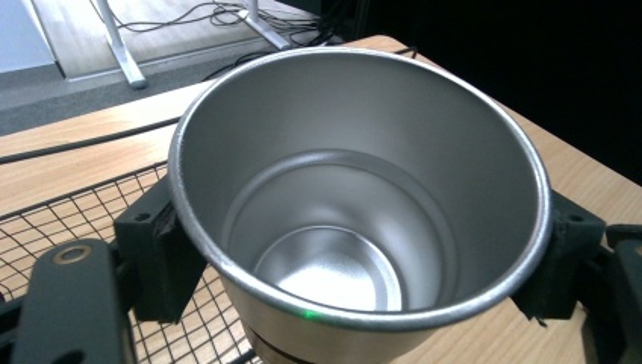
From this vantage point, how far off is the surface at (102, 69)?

About 1.49 meters.

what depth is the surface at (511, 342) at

About 0.25 meters.

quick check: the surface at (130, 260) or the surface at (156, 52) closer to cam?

The surface at (130, 260).

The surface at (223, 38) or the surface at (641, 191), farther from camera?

The surface at (223, 38).

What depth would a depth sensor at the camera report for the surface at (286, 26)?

About 1.91 meters.

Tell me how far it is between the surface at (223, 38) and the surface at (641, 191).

About 1.82 meters.

